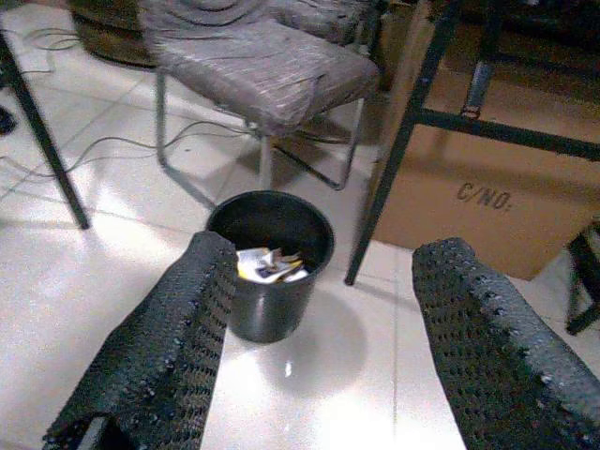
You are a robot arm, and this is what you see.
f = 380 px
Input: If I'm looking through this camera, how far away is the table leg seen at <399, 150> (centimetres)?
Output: 67.5 centimetres
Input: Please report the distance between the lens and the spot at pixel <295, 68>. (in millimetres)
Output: 819 millimetres
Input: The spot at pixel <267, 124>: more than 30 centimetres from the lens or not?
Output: yes
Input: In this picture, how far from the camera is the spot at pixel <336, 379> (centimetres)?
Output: 77.6 centimetres
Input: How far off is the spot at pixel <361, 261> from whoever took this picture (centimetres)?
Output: 87.8 centimetres
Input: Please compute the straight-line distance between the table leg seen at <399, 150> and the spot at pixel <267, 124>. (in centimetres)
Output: 24.9 centimetres
